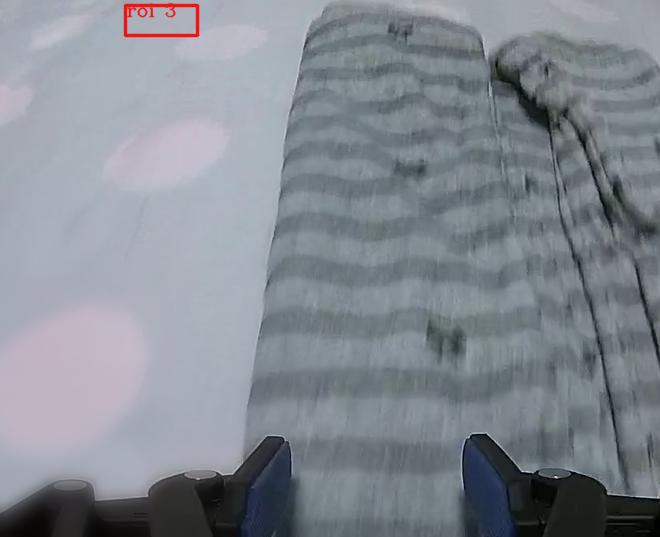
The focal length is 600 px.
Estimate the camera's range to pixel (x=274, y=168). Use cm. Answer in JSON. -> {"result_cm": 31.3}
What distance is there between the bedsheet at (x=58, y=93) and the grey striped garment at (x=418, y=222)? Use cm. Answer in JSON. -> {"result_cm": 29.0}
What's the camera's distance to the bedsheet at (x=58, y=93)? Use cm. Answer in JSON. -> {"result_cm": 39.0}
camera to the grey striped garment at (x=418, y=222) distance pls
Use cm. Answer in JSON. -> {"result_cm": 26.5}
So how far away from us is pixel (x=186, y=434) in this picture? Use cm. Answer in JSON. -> {"result_cm": 20.3}
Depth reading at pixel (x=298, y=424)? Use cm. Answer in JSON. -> {"result_cm": 19.1}
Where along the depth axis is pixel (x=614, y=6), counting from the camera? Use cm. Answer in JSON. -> {"result_cm": 53.4}
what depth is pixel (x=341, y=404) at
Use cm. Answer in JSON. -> {"result_cm": 19.7}
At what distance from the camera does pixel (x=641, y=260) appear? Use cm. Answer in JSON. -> {"result_cm": 26.4}
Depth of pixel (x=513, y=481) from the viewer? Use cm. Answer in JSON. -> {"result_cm": 10.4}
